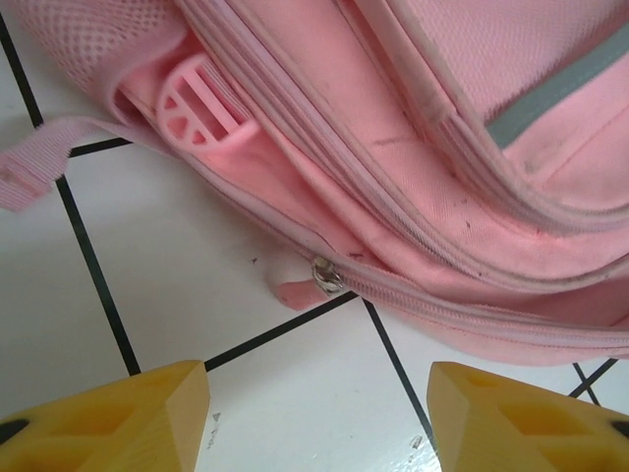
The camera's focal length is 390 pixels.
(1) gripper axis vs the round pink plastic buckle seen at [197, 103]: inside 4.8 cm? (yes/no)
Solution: No.
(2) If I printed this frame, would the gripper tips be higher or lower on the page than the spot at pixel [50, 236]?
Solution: Lower.
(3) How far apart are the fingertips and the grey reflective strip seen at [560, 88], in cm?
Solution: 13.2 cm.
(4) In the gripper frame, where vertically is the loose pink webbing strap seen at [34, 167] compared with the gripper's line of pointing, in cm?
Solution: 3.1 cm up.
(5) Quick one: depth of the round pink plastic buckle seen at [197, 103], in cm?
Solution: 12.9 cm.
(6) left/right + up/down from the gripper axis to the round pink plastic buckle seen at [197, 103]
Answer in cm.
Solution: 4.0 cm left, 5.5 cm up.
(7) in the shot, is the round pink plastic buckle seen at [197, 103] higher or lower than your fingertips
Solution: Higher.
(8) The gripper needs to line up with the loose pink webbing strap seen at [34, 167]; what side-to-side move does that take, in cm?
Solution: 10.8 cm left.
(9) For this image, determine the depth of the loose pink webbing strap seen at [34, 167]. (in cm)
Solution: 14.7 cm.
